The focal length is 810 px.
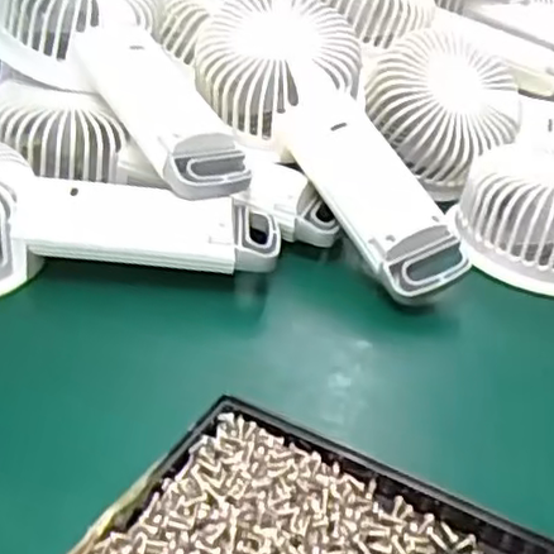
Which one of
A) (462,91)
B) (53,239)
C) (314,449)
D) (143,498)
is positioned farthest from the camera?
(462,91)

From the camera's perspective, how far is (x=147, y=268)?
0.333m

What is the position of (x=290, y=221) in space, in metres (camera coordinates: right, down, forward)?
(0.006, -0.024, 0.359)

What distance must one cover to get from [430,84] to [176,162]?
144 millimetres

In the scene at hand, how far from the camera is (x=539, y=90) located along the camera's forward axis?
48.0 cm

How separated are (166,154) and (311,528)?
172 millimetres

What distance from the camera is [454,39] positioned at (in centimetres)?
41.7

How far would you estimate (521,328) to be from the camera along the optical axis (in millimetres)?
346

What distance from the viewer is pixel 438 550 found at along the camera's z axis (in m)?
0.226

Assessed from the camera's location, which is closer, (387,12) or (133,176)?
(133,176)

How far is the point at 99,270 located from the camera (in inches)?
13.10

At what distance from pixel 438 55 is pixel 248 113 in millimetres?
105

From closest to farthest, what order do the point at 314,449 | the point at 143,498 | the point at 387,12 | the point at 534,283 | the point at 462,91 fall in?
the point at 143,498 < the point at 314,449 < the point at 534,283 < the point at 462,91 < the point at 387,12

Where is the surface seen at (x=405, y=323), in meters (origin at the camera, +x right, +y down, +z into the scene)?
(0.054, 0.019, 0.341)

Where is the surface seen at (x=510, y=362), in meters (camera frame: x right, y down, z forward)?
(0.093, 0.034, 0.325)

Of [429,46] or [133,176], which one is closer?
[133,176]

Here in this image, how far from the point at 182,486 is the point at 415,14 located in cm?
31.1

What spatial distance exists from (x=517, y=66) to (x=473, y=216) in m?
0.144

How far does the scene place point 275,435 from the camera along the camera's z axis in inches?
9.73

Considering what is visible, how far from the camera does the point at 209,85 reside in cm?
37.0

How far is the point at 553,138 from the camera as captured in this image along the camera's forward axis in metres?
0.415

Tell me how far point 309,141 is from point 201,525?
0.200 m

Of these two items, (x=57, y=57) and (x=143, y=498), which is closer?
(x=143, y=498)
